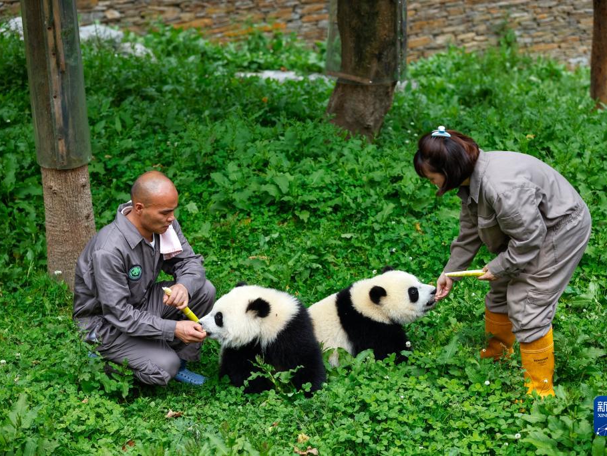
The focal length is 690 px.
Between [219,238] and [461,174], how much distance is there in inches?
110

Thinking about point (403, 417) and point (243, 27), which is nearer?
point (403, 417)

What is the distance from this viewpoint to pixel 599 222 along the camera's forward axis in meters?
5.88

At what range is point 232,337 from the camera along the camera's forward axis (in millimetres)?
4225

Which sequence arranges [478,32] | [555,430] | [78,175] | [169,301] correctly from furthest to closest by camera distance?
1. [478,32]
2. [78,175]
3. [169,301]
4. [555,430]

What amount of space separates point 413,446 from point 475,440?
0.33 m

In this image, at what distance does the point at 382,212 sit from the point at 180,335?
8.14 feet

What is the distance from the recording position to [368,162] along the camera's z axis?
6493mm

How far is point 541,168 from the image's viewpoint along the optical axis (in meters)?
3.77

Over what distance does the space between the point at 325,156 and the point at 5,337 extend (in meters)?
3.32

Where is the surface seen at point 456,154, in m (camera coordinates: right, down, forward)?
(0.81, -0.39, 3.65)

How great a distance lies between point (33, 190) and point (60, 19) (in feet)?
6.31

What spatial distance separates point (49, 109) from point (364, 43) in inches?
138

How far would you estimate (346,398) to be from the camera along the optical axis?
3.89 m

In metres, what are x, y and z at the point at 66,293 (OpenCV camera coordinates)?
(-1.83, 0.50, 5.32)

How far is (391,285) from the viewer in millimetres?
4493

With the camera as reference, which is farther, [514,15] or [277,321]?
[514,15]

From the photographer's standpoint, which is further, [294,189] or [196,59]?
[196,59]

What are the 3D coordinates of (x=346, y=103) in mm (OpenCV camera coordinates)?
(461, -1334, 7389)

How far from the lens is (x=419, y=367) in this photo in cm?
425

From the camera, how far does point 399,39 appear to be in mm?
7148

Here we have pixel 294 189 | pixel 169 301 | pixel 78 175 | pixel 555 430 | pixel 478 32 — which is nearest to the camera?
pixel 555 430

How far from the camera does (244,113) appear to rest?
757 centimetres
